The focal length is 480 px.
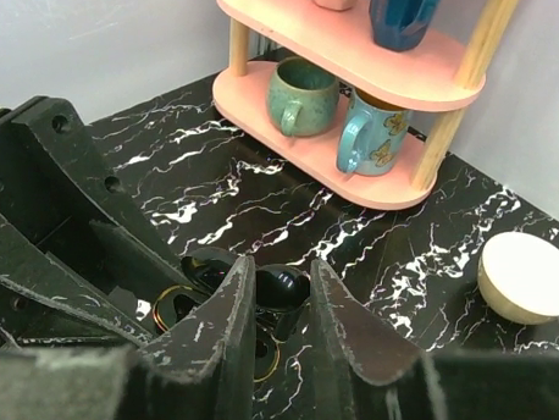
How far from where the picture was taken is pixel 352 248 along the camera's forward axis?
2.027ft

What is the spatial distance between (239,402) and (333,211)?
0.577 meters

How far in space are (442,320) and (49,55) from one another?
0.630 meters

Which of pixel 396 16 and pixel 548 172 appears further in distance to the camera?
pixel 548 172

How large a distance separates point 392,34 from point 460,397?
23.13 inches

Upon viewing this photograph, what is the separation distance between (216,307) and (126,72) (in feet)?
2.464

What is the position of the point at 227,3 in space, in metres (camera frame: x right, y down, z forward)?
(-0.068, -0.273, 0.629)

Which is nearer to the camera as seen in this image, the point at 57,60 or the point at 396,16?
the point at 396,16

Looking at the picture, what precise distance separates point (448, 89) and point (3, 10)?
55.2 cm

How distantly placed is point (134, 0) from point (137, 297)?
606 millimetres

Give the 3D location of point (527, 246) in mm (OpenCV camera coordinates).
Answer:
(299, 43, 567)

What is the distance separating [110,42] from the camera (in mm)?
724

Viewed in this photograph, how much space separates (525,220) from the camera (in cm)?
68.6

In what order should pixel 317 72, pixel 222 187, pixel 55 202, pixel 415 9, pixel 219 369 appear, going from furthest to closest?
pixel 317 72
pixel 222 187
pixel 415 9
pixel 55 202
pixel 219 369

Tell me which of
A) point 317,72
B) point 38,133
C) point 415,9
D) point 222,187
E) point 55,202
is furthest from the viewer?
point 317,72

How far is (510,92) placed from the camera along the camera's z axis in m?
0.651

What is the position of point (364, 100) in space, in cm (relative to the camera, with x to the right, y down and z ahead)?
(10.8, -13.9, 60.4)

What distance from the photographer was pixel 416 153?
71.5 cm

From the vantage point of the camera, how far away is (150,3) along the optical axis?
73.0cm

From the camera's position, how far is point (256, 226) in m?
0.628

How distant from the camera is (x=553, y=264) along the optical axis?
55.3 cm

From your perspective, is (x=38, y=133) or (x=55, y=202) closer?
(x=38, y=133)

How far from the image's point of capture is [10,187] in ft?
0.634
